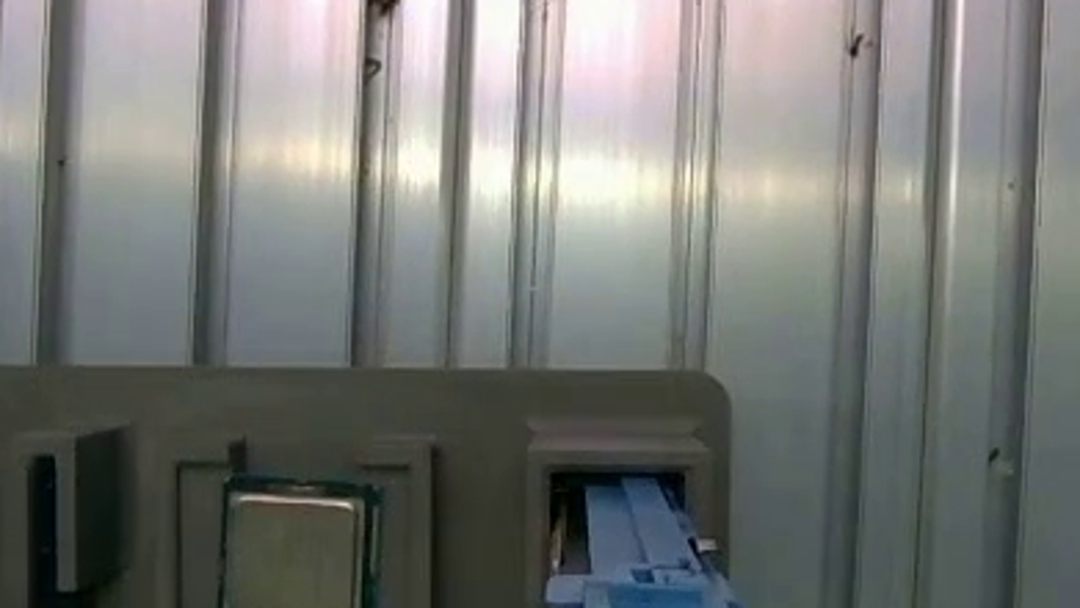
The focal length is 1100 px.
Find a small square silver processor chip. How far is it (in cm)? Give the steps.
Location: (291, 543)
Opposite edges: (226, 557), (364, 563)
Apparent size = sqrt((364 - 226)^2 + (563 - 557)^2) = 138 px
Physical size: about 3.2 cm
Distance = focal length * physical size / apparent size = 1100 * 3.2 / 138 = 25.5 cm
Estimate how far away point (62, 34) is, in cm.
27.6
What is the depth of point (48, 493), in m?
0.246
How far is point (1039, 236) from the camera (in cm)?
27.0
